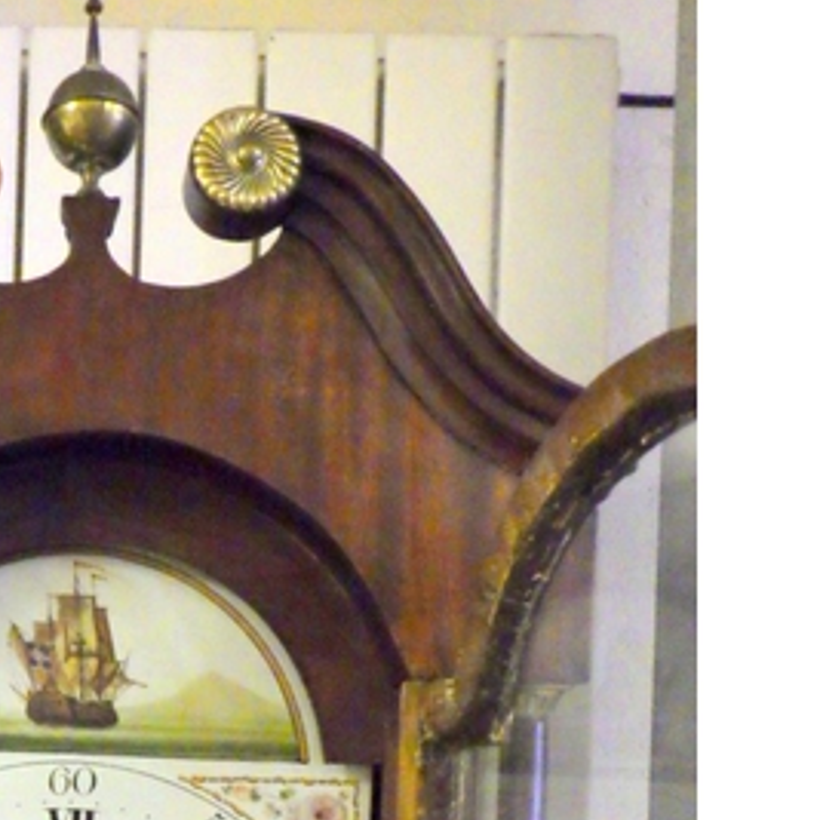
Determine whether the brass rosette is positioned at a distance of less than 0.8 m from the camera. No.
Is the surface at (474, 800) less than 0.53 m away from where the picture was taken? No.
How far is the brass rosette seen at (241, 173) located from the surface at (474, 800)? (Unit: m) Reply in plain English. The vector from the brass rosette seen at (241, 173) to the surface at (474, 800) has a length of 0.34 m.
